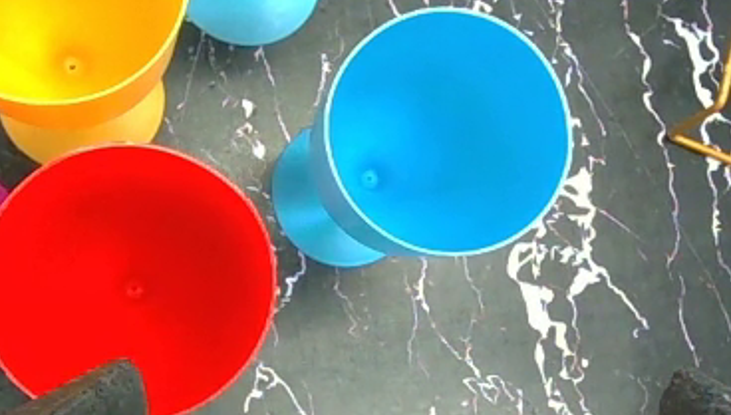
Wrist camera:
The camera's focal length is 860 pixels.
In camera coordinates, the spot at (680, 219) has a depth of 483 millimetres.
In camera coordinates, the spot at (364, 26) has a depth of 455 millimetres.
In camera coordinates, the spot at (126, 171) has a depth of 277 millimetres.
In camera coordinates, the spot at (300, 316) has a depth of 428 millimetres.
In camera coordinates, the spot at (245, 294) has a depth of 284 millimetres.
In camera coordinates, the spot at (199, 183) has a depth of 273 millimetres.
